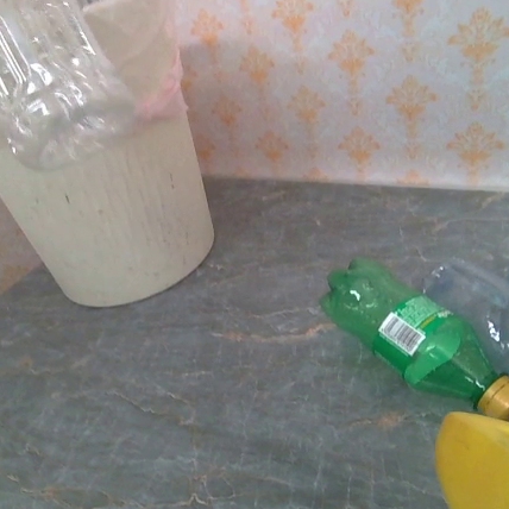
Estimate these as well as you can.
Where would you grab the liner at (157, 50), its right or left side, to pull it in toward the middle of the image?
Right
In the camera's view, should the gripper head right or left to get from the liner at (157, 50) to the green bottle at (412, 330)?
Right
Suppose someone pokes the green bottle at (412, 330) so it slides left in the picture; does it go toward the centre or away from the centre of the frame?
Toward the centre
